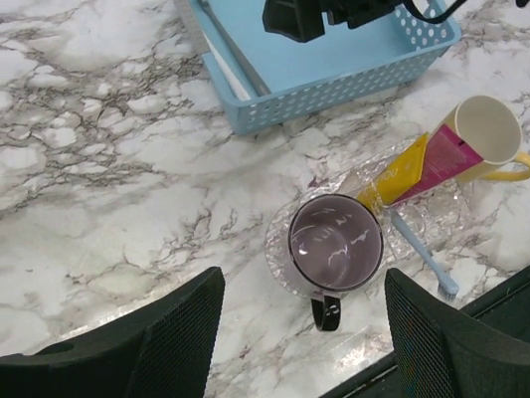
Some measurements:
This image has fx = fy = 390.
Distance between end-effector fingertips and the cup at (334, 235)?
Roughly 28.3 cm.

